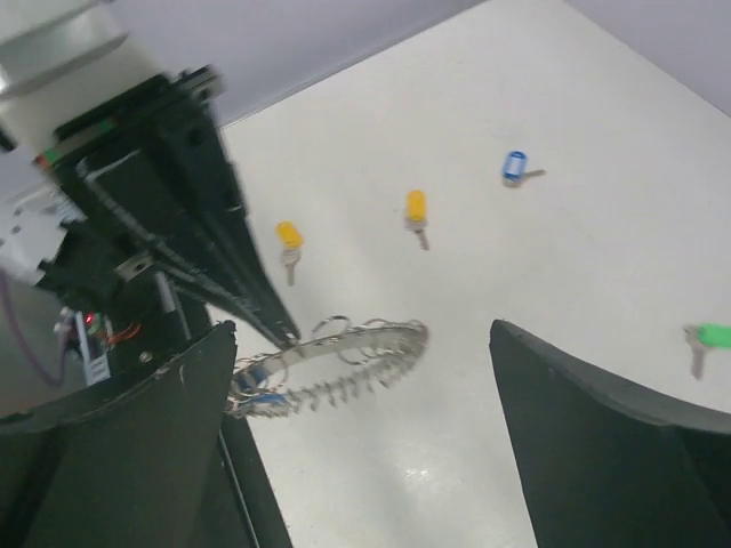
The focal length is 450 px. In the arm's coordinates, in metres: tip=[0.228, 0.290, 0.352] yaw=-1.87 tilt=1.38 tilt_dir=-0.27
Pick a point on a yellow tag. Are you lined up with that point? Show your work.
Yellow tag: pixel (292, 240)
Spot straight below the gripper: (416, 456)
Offset right in the picture ~ -0.146 m
Offset up in the picture ~ 0.265 m
Picture right, in the arm's axes = (cos(yaw), sin(yaw)) = (cos(-1.87), sin(-1.87)) = (-0.295, -0.956)
Picture up, in the arm's axes = (-sin(yaw), cos(yaw)) = (0.956, -0.295)
Move = offset right * picture right + offset up * picture up = -0.146 * (-0.295, -0.956) + 0.265 * (0.956, -0.295) = (0.296, 0.061) m
New position = tip + move = (0.228, 0.290) + (0.296, 0.061) = (0.524, 0.351) m
Length of the move = sqrt(0.296**2 + 0.061**2) = 0.302 m
Lined up (within 0.02 m)? 0.302 >= 0.02, so no
